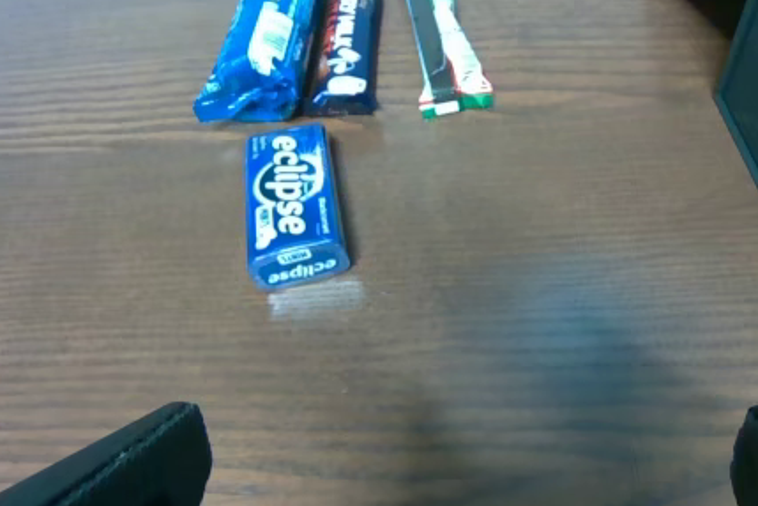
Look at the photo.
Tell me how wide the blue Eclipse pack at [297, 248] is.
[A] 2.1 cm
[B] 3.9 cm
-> [B]
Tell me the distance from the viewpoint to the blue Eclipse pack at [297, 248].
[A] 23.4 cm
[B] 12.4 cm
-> [A]
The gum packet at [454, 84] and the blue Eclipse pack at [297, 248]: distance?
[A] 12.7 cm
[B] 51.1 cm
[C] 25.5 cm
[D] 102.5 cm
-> [A]
